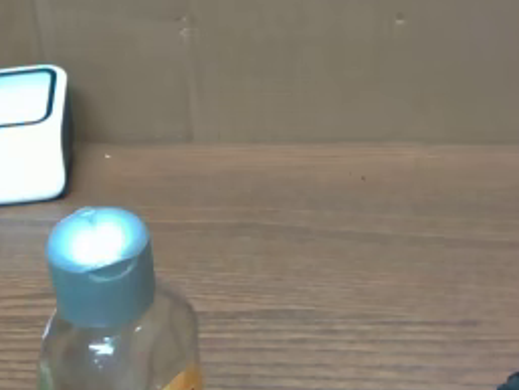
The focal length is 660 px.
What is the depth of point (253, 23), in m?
0.595
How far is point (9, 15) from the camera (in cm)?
65.5
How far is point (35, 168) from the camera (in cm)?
55.7
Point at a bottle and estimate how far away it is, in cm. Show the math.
Location: (120, 378)
Edge pixels: (39, 380), (196, 363)
Size in the image = √((196 − 39)² + (380 − 363)²) = 158 px
Real size ≈ 4.9 cm
Depth = focal length × real size / size in the image = 660 × 4.9 / 158 = 20.5 cm
